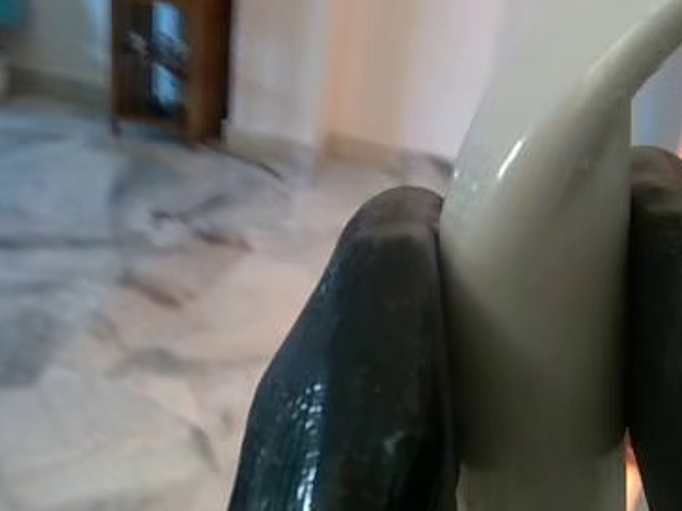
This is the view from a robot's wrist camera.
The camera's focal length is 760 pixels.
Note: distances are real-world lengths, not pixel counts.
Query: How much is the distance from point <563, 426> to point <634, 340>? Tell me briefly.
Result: Measured point to point, point <563, 426> and point <634, 340> are 1.3cm apart.
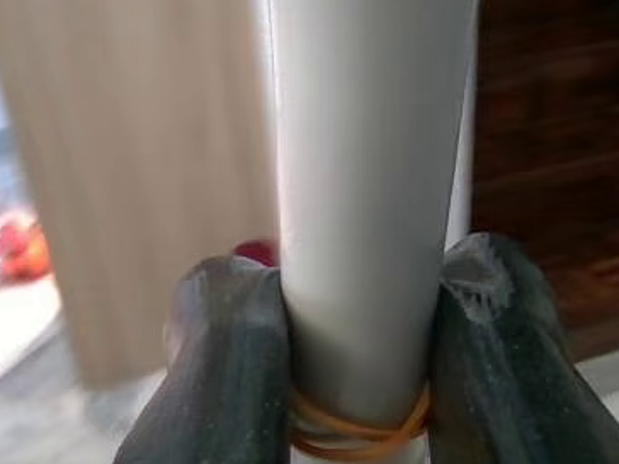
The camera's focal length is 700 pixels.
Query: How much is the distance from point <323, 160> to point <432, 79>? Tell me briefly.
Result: Measured point to point, point <323, 160> and point <432, 79> are 1.4cm apart.
